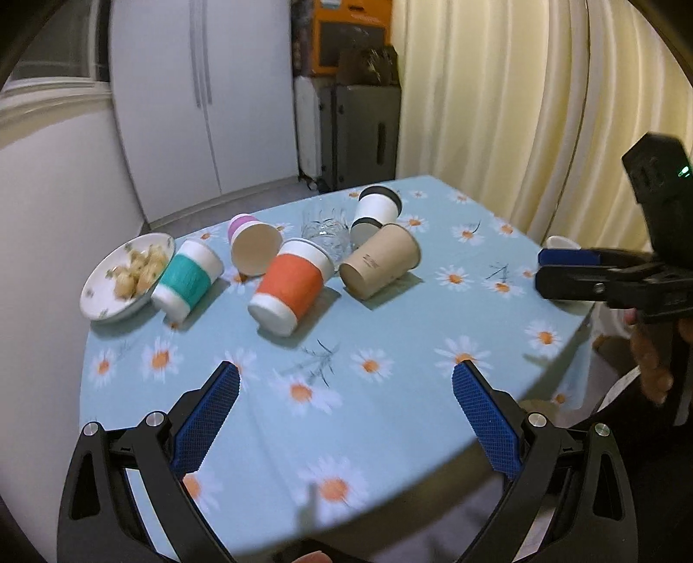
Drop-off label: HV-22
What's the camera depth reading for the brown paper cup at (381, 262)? 30.2 cm
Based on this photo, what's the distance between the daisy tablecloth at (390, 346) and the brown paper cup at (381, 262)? 9.5 cm
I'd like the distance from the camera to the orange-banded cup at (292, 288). 26.8 cm
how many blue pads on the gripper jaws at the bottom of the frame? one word Two
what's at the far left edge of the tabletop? It's a shallow white dish holding pale, lumpy pieces of food.
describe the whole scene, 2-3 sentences A table with a light blue daisy-print cloth holds several paper cups in different colours, a clear glass and a white dish of pale food pieces. Black gripper jaws with blue pads reach in from the bottom, and a second gripper-like device is held at the right. Behind the table are a tall white cabinet, some stacked items and cream curtains.
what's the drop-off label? HV-22
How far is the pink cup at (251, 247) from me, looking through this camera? 33.1 cm
